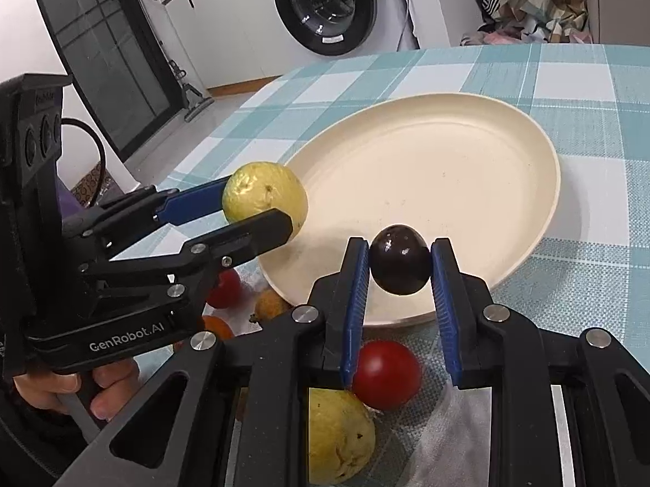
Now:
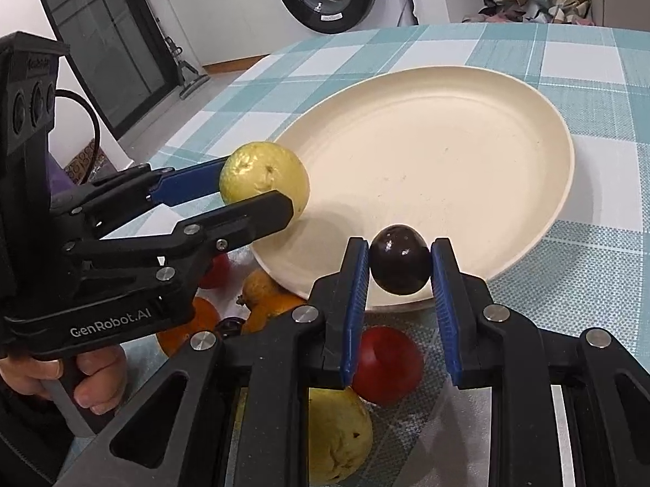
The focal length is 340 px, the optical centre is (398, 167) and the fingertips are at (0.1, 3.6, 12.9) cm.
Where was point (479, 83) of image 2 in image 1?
[473, 109]
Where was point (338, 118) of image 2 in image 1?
[341, 145]
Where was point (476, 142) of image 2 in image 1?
[471, 166]
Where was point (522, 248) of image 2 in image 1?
[514, 262]
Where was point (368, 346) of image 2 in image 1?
[370, 356]
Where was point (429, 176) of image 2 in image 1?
[428, 199]
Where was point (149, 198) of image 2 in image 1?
[156, 218]
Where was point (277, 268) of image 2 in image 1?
[286, 289]
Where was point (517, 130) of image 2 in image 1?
[510, 153]
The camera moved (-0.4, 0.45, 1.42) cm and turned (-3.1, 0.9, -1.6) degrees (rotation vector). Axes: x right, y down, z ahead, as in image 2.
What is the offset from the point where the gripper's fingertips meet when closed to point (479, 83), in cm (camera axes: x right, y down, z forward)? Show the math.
In image 1: (473, 109)
Lens distortion: small
With the camera's turn undone = (473, 109) rotated by (3.1, -0.9, 1.6) degrees = (470, 92)
Disparity in x = 470 - 479 = -9 px, too small to triangulate
Depth: about 23.8 cm
Right of the camera: about 5.9 cm
Down from the camera: about -6.2 cm
From the fingertips = (right, down, depth) - fingertips = (5.9, -6.2, 23.8) - (0.1, 3.6, 12.9) = (5.8, -9.8, 10.9) cm
Between the fingers? no
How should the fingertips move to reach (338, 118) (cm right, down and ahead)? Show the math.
In image 1: (341, 145)
Lens distortion: small
With the camera's turn undone = (341, 145) rotated by (3.1, -0.9, 1.6) degrees = (336, 125)
Disparity in y = 125 - 118 = 7 px, too small to triangulate
Depth: about 26.5 cm
Right of the camera = (x - centre x) * depth / focal length = (338 - 398) * 26.5 / 340 = -4.7 cm
Down from the camera = (y - centre y) * depth / focal length = (118 - 167) * 26.5 / 340 = -3.8 cm
From the fingertips = (right, down, depth) - fingertips = (-4.7, -3.8, 26.5) - (0.1, 3.6, 12.9) = (-4.8, -7.4, 13.6) cm
Between the fingers? no
